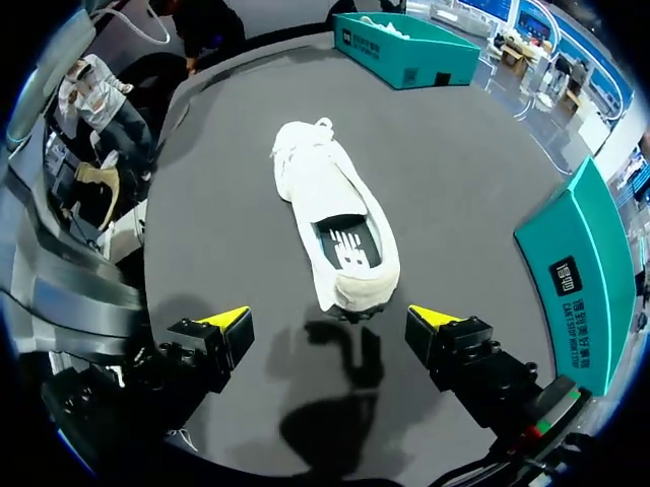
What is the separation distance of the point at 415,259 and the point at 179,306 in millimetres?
347

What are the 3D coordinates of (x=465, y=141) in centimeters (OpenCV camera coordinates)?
(27.2, -18.5, 34.1)

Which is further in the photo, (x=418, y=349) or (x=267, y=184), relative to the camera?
(x=267, y=184)

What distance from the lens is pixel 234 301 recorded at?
25.5cm

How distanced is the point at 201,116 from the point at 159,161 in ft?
0.533

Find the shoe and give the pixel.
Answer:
(336, 218)

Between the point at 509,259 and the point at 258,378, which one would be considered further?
the point at 509,259

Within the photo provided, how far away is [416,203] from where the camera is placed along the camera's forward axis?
0.967 feet

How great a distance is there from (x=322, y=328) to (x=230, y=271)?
0.146 metres

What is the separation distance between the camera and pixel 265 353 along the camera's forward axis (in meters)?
0.228

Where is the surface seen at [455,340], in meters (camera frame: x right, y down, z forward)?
(0.048, 0.041, 0.064)

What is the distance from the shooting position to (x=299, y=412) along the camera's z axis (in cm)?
19.5

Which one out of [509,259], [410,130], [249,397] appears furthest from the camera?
[410,130]

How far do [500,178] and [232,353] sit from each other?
46.1 centimetres

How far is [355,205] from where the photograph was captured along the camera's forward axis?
21.1 cm

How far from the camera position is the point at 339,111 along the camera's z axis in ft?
1.261

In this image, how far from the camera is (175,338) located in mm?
61

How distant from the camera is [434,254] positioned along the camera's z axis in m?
0.264
